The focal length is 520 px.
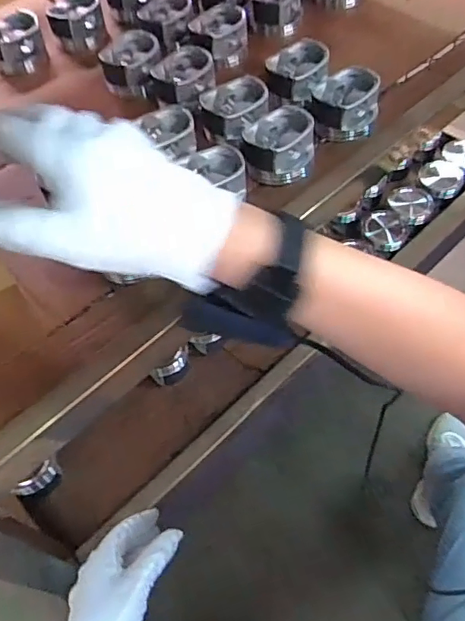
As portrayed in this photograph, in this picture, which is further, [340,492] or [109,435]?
[340,492]

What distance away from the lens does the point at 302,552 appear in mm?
1090

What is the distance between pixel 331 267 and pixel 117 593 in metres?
0.293

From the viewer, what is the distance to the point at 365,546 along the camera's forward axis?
104.9cm

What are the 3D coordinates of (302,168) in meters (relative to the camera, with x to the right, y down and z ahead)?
(0.076, -0.155, 0.569)

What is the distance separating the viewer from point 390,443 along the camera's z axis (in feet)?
3.691

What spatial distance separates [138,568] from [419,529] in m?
0.892

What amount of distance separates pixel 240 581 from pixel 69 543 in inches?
22.00

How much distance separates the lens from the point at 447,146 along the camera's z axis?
37.86 inches

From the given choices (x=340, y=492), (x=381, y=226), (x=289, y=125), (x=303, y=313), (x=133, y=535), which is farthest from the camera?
(x=340, y=492)

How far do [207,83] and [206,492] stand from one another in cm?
83.9

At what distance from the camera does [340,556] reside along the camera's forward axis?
1066 millimetres

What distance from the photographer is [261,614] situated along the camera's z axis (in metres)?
1.072

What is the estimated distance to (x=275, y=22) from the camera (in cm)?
71.3

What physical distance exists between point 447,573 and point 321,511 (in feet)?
1.400

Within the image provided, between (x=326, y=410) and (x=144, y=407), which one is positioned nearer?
(x=144, y=407)

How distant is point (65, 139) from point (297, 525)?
1024 millimetres

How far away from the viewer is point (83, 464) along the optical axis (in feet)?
2.384

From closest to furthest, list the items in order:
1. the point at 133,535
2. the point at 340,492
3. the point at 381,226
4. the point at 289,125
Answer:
the point at 133,535 → the point at 289,125 → the point at 381,226 → the point at 340,492

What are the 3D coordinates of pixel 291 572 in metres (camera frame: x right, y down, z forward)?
(0.123, 0.546, 1.087)

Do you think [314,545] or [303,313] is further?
[314,545]

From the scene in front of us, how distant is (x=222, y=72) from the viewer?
70.3 centimetres

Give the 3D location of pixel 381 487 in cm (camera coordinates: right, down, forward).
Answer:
(33.1, 39.3, 115.2)
